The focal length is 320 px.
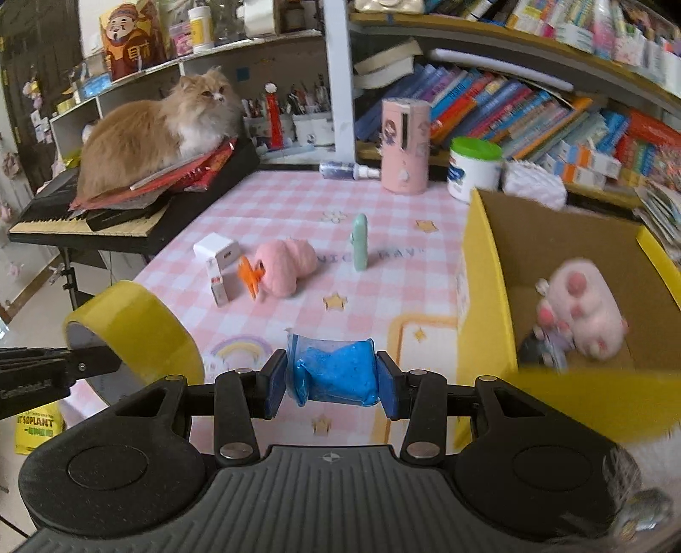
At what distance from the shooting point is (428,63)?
20.80 inches

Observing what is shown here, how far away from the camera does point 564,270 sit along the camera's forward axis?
0.855 ft

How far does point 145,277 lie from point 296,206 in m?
0.28

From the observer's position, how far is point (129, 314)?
15.1 centimetres

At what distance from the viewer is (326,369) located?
121 millimetres

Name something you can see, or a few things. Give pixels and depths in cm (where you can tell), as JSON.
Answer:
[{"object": "yellow box", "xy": [596, 399]}, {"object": "book spines", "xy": [502, 110], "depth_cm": 52.7}, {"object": "pink plush paw", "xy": [577, 309], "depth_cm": 24.1}]

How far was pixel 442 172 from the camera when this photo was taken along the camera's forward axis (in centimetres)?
58.8

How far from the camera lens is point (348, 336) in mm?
315

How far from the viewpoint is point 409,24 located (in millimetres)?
444

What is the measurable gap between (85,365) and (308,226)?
37.8 cm

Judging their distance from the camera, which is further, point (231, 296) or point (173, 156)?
point (173, 156)

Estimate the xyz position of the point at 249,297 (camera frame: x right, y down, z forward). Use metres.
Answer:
(-0.094, 0.016, 0.368)

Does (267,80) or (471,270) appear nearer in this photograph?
(471,270)

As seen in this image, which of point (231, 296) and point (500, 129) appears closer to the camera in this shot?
point (231, 296)

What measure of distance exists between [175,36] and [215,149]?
0.41 meters

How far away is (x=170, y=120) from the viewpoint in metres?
0.56

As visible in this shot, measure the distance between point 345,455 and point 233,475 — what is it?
0.02 meters

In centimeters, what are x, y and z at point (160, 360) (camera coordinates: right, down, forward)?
(-9.2, 4.2, 15.3)
